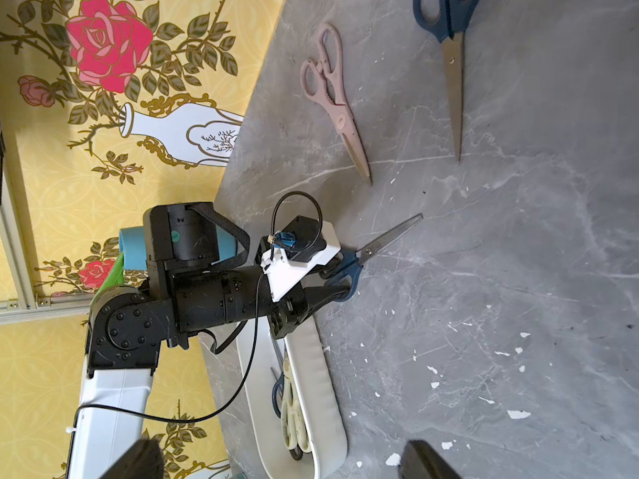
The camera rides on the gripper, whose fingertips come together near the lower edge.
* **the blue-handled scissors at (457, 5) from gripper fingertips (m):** 0.347
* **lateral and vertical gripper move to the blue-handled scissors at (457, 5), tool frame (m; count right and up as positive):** (0.149, 0.154)
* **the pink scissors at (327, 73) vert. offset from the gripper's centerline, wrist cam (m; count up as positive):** 0.116
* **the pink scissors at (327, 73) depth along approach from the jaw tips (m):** 0.409
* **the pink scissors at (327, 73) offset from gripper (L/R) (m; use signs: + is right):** 0.062
